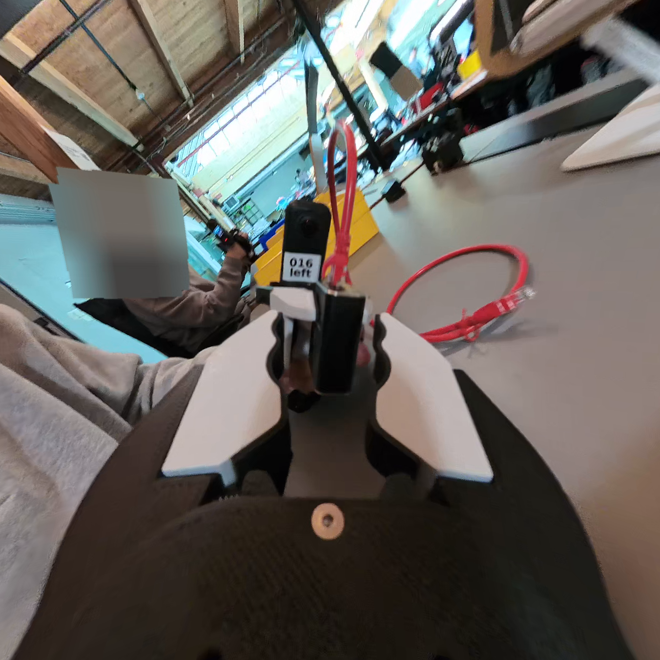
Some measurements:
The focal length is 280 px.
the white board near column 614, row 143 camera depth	0.293 m
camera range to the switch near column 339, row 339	0.147 m
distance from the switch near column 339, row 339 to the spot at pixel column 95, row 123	6.080 m
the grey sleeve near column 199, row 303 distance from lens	1.036 m
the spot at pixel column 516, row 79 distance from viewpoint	1.616 m
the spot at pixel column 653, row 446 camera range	0.119 m
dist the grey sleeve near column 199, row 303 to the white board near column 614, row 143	1.088 m
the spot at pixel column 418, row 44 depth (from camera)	4.816 m
